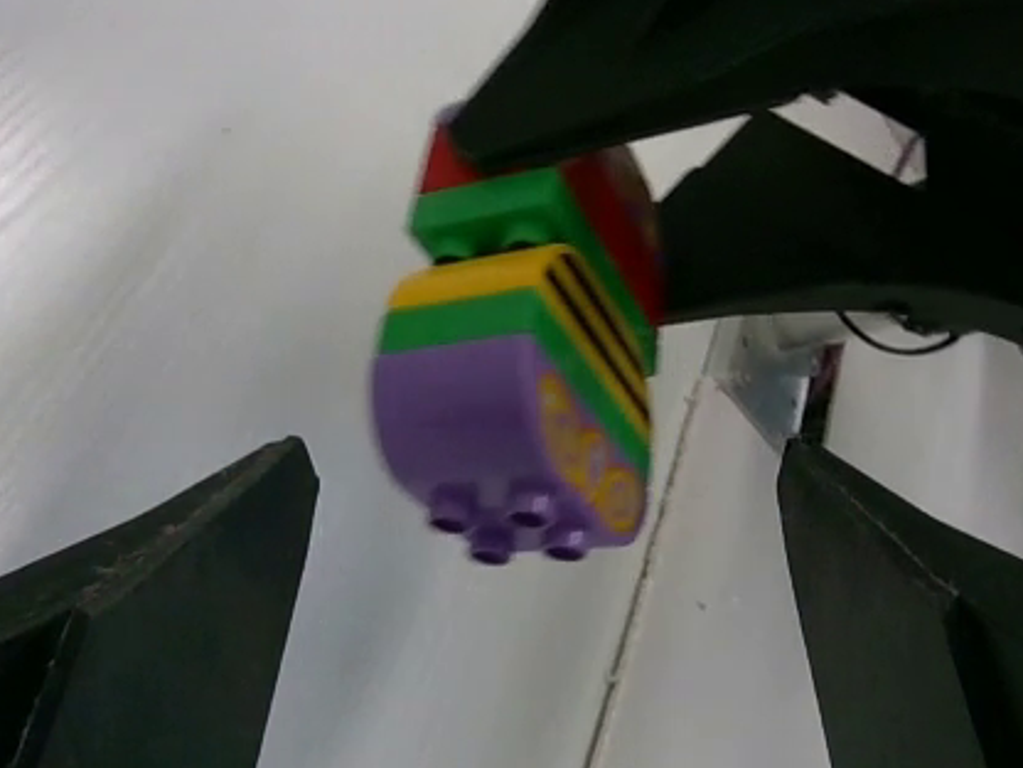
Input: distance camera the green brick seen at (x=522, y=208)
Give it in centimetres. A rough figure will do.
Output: 18
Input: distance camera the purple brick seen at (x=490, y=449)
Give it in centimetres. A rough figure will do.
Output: 16
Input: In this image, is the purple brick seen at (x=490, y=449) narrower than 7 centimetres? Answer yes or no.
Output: Yes.
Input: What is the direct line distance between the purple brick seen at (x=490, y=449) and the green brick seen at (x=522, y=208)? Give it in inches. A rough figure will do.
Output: 2
